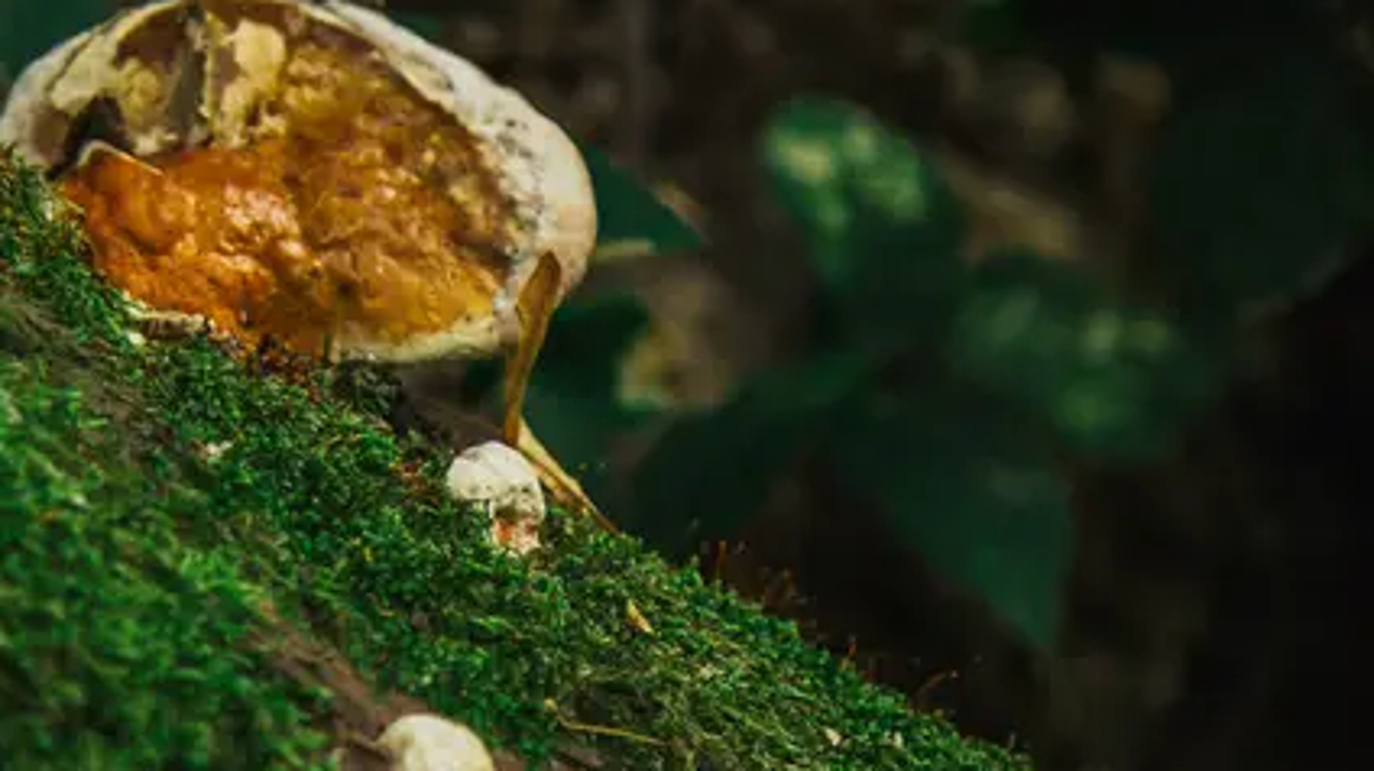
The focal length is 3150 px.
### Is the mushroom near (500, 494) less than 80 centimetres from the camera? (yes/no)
Yes

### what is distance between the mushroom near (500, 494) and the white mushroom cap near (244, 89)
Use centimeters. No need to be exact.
6 centimetres

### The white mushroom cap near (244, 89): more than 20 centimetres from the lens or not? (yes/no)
Yes

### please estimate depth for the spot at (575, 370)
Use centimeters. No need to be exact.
46 centimetres

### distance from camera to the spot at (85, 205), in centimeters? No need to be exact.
34 centimetres

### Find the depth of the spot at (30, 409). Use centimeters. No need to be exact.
29 centimetres

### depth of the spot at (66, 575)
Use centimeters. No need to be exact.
28 centimetres

